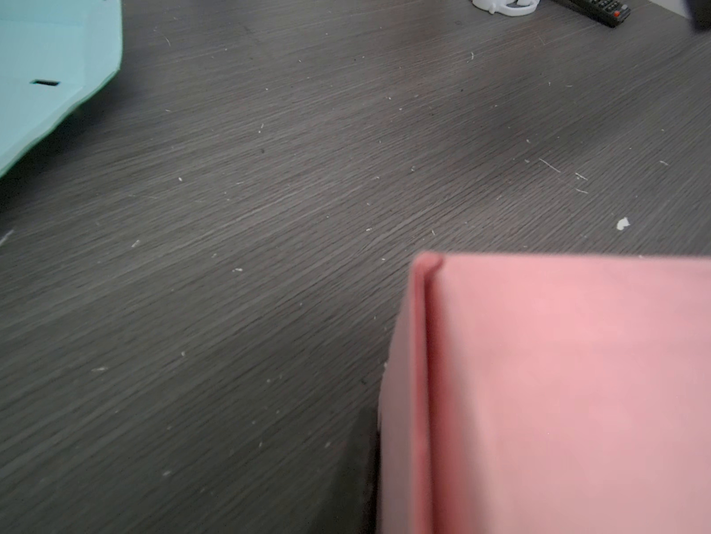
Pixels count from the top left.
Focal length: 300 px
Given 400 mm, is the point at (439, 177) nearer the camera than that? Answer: Yes.
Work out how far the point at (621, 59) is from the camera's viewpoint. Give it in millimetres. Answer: 275 mm.
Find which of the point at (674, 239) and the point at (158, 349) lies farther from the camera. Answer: The point at (674, 239).
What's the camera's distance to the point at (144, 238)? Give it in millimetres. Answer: 159 mm.
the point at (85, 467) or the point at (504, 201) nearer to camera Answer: The point at (85, 467).
